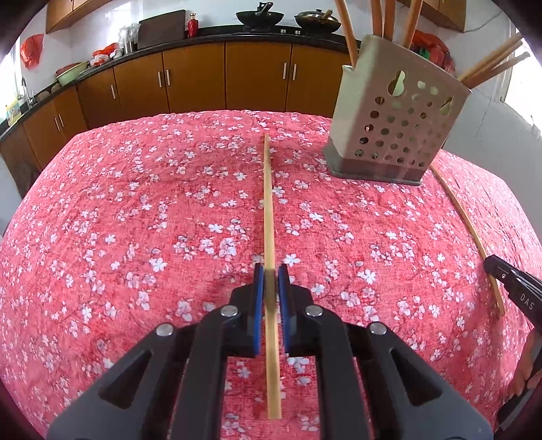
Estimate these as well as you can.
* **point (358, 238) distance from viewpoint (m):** 0.145
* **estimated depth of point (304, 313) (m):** 0.073
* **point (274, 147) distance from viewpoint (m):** 0.214
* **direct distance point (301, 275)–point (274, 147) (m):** 0.144
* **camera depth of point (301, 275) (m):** 0.125
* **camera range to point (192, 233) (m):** 0.138
